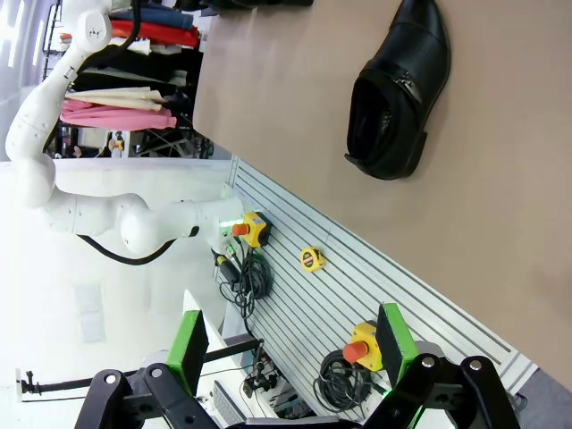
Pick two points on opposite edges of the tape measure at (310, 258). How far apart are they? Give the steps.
Actual size: about 6.0 cm
Opposite edges: (305, 248), (317, 269)
Apparent size = sqrt((317 - 305)^2 + (269 - 248)^2) = 24 px
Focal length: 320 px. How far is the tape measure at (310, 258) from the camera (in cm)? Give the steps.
Distance from the camera = focal length * actual size / apparent size = 320 * 6.0 / 24 = 80.0 cm
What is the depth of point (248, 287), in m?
1.010
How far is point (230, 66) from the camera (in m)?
0.806
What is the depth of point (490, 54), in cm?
30.3
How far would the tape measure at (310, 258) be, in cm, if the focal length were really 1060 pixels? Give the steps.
Distance from the camera = focal length * actual size / apparent size = 1060 * 6.0 / 24 = 265.0 cm
